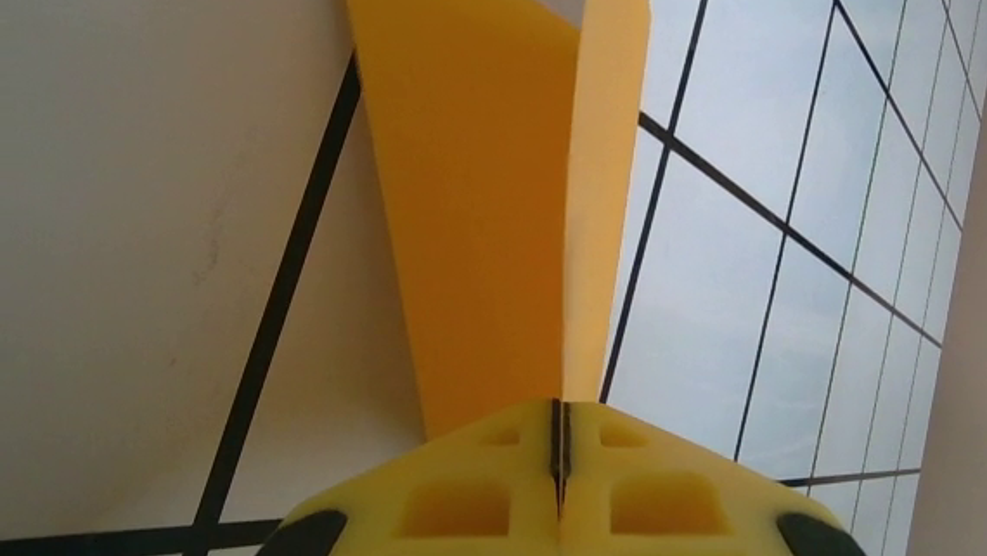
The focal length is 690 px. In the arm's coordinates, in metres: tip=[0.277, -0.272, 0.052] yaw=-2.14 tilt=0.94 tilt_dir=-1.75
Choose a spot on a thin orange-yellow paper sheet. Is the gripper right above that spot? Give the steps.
Thin orange-yellow paper sheet: at (503, 203)
Spot straight below the gripper: (364, 357)
Error right in the image: about 0.030 m
Error up in the image: about 0.024 m
Image right, in the arm's axes = (cos(yaw), sin(yaw)) = (cos(-2.14), sin(-2.14)) = (-0.539, -0.842)
Image up, in the arm's axes = (-sin(yaw), cos(yaw)) = (0.842, -0.539)
Move = error right * image right + error up * image up = 0.030 * (-0.539, -0.842) + 0.024 * (0.842, -0.539) = (0.004, -0.038) m
New position = tip + move = (0.277, -0.272) + (0.004, -0.038) = (0.281, -0.310) m
Distance to move = sqrt(0.004^2 + (-0.038)^2) = 0.038 m
Lined up (within 0.02 m)? 0.038 >= 0.02, so no
